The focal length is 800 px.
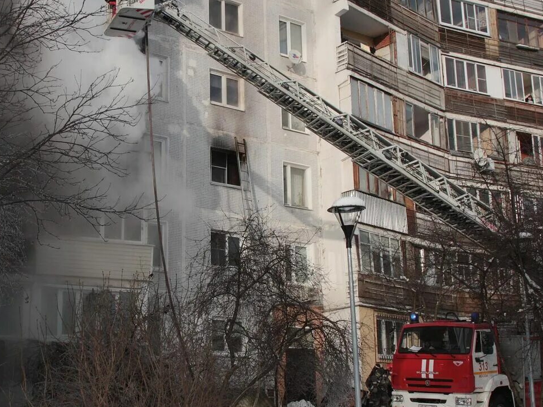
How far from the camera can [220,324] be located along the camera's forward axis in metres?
18.1

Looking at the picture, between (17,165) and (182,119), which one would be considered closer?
(17,165)

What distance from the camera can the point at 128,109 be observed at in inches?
889

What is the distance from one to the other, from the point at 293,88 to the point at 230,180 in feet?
13.4

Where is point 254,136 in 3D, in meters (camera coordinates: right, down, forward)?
(-0.57, -2.29, 27.08)

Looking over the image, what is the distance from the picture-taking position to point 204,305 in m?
18.0

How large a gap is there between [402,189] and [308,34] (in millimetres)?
8238

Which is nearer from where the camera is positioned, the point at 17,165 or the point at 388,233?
the point at 17,165

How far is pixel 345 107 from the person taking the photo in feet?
91.1

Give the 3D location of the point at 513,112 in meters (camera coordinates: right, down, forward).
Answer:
(10.57, -3.95, 34.66)

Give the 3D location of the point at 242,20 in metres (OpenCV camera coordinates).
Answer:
(-1.02, -6.43, 27.84)

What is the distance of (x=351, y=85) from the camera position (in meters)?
28.1

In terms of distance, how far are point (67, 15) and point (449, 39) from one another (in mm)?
24796

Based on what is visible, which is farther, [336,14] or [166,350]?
[336,14]

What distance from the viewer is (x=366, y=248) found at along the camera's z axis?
2757 centimetres

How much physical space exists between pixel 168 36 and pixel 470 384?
1485cm

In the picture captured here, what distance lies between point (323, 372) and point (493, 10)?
2243cm

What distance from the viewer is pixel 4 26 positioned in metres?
14.3

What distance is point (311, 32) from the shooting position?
1171 inches

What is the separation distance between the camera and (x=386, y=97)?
29.6 meters

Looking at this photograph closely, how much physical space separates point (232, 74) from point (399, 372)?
43.7 ft

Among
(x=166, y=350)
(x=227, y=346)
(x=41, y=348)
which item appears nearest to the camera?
(x=166, y=350)

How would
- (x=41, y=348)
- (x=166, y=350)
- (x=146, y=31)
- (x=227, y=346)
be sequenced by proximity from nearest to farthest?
(x=166, y=350), (x=41, y=348), (x=227, y=346), (x=146, y=31)
